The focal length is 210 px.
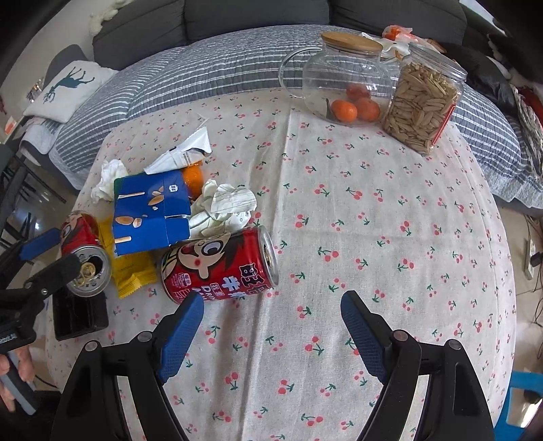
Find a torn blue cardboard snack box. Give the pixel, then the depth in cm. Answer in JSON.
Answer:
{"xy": [149, 210], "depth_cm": 15.3}

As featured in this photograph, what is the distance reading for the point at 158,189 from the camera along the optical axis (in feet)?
0.58

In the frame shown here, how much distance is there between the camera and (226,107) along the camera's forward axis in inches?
11.78

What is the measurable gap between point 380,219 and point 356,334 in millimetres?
143

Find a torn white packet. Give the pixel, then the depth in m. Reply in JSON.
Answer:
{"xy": [186, 152], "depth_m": 0.196}

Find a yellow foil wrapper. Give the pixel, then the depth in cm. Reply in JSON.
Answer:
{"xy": [133, 271], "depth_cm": 18.3}

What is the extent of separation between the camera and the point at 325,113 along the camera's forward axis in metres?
0.25

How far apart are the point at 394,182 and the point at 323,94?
15.2 cm

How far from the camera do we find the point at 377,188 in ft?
0.69

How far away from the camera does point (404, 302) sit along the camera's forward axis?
15.8 centimetres

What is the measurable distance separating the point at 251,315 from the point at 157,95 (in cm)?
48.8

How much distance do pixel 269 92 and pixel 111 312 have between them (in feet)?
1.33

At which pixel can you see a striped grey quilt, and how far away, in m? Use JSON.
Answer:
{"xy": [210, 74], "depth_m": 0.311}

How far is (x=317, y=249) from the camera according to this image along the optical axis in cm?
18.8

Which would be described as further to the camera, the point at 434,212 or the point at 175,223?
the point at 434,212

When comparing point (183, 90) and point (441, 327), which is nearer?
point (441, 327)

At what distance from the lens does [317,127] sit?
25.4 centimetres

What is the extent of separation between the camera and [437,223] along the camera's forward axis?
0.607ft

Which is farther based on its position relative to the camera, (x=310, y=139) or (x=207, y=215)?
(x=310, y=139)

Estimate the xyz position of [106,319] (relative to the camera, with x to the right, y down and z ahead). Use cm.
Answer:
(-19.6, 9.5, 17.4)

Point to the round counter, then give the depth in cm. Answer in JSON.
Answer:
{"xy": [373, 237], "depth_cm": 18.7}

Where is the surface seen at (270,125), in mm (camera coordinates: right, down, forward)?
(-3, -161, 266)
